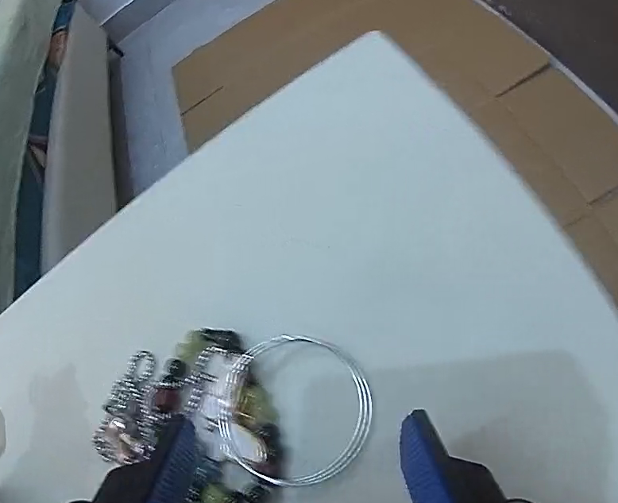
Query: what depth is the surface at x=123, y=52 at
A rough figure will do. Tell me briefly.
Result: 149 cm, roughly.
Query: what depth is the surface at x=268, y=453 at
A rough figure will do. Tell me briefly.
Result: 16 cm, roughly.
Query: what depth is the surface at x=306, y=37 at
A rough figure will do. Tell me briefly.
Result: 104 cm, roughly.
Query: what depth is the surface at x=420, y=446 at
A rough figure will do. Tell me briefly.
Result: 10 cm, roughly.
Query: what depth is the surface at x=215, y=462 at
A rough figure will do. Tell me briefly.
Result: 17 cm, roughly.
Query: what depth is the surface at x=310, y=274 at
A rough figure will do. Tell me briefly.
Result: 18 cm, roughly.
